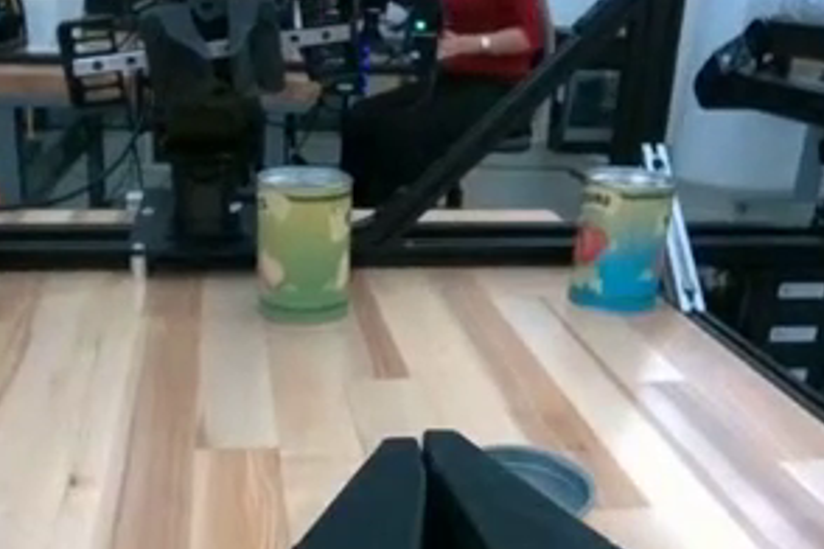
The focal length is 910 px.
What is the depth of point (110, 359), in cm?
58.0
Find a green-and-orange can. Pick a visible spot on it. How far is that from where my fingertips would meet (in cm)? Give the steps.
Where the fingertips would meet: pixel (417, 474), depth ≈ 11.0 cm
Green-and-orange can: pixel (304, 194), depth ≈ 62.0 cm
Forward = object depth - fingertip depth = 62.0 - 11.0 = 51.0 cm
Right of the fingertips ≈ -3.0 cm
Down from the fingertips ≈ -10.1 cm
Distance = sqrt(forward^2 + right^2 + down^2) = sqrt(51.0^2 + (-3.0)^2 + (-10.1)^2) = 52.1 cm
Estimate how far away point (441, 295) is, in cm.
71.2
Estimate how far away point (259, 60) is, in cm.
52.9
